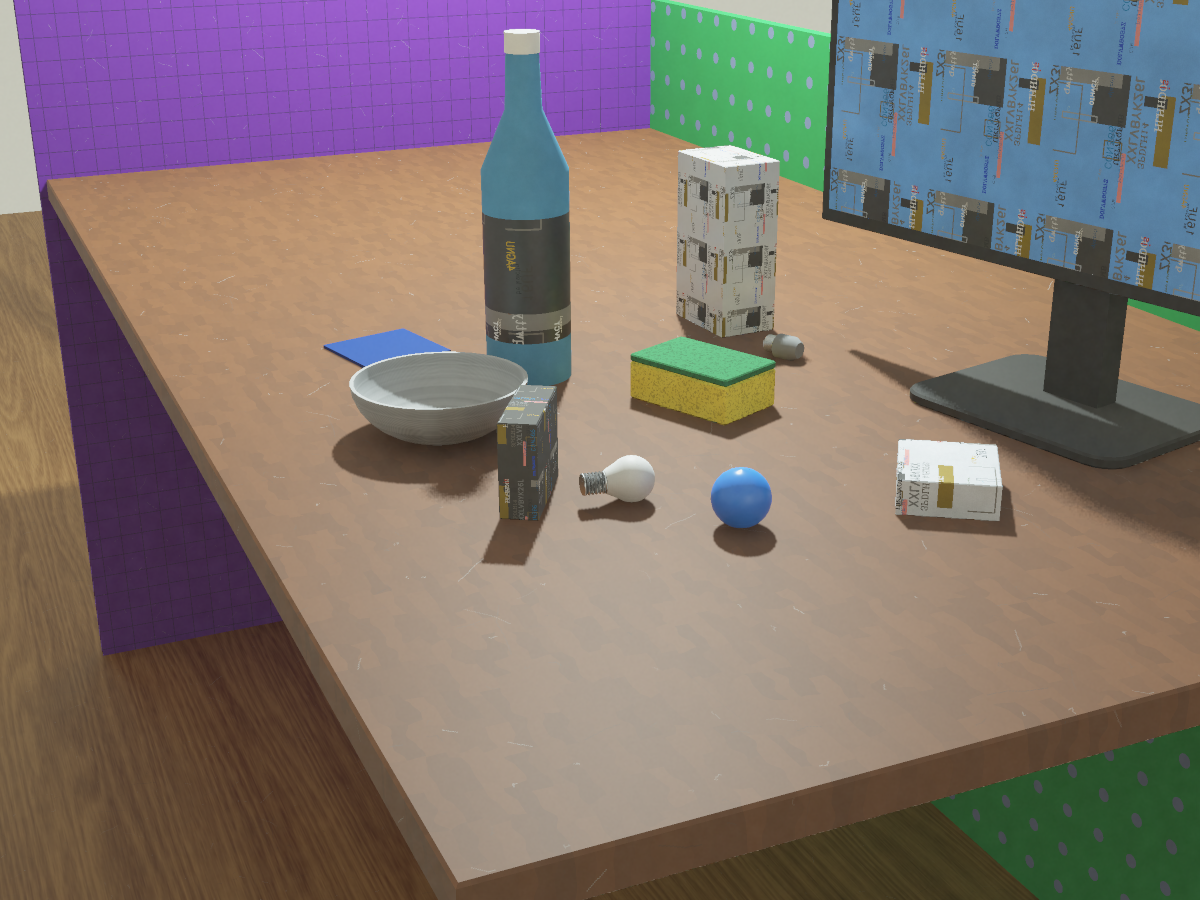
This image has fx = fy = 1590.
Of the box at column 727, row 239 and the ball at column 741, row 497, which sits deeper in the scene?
box
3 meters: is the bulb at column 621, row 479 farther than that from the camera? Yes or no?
no
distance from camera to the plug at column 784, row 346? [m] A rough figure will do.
1.5
